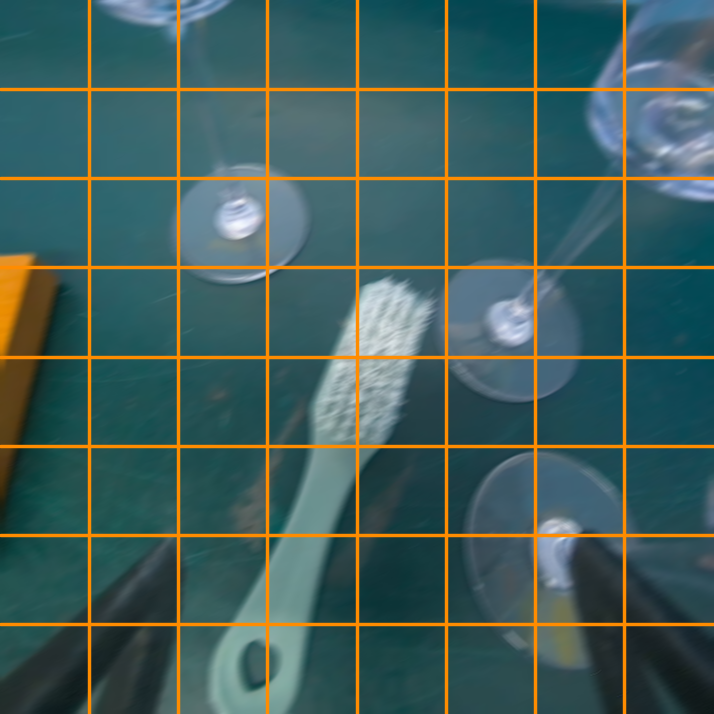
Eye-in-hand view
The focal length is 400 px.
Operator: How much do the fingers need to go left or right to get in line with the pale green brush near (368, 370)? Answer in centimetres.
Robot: right by 0.2 cm
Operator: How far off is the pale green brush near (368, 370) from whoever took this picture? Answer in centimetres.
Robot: 17.3 cm
